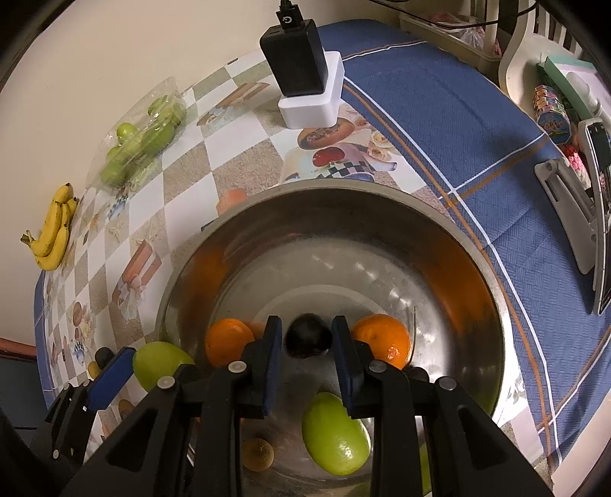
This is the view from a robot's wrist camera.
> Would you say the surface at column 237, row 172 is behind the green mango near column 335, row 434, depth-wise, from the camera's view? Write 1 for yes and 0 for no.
1
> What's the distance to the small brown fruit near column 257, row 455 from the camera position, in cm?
11.6 cm
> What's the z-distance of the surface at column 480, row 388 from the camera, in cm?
9.4 cm
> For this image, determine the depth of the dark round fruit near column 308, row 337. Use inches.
4.7 in
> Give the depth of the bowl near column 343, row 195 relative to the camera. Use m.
0.135 m
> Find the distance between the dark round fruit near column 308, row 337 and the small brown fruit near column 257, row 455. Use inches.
3.8 in
